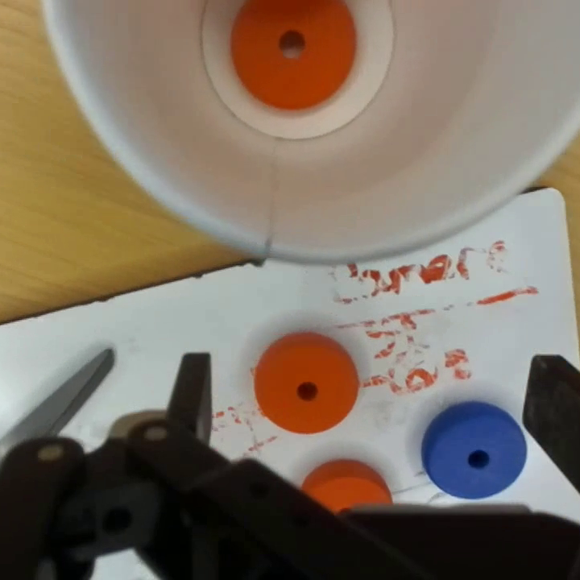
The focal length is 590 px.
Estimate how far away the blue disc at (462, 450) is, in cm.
21.7
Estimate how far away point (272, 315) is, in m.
0.212
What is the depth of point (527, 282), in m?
0.209
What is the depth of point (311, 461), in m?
0.230
